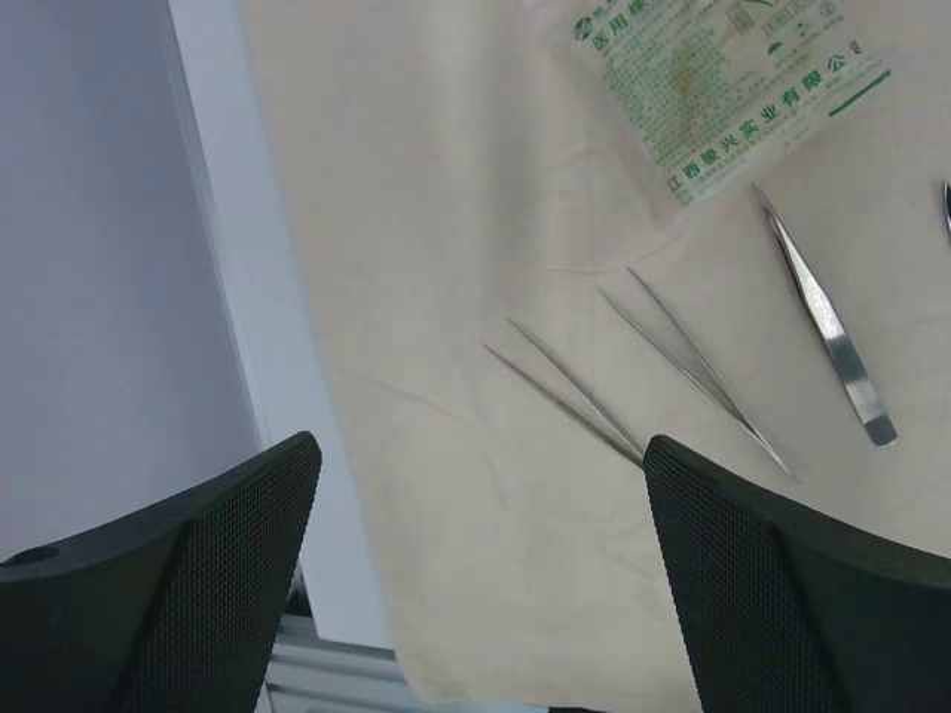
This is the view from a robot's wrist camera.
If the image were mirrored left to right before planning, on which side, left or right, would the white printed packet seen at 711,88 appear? left
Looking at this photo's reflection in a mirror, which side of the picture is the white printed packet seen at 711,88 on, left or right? left
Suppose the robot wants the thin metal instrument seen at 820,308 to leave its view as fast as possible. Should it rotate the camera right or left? left
